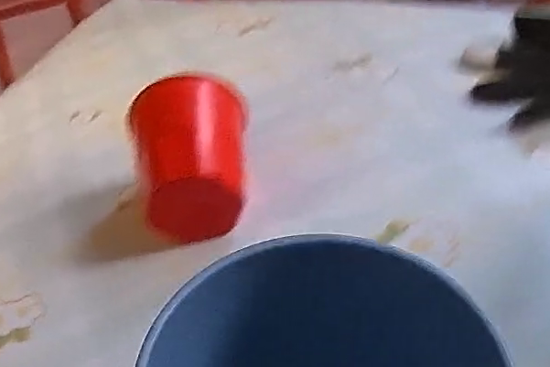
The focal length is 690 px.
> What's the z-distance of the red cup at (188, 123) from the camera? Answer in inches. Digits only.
12.7
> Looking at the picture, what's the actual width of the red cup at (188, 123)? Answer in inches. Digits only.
2.1
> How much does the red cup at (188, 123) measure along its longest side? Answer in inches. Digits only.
3.3
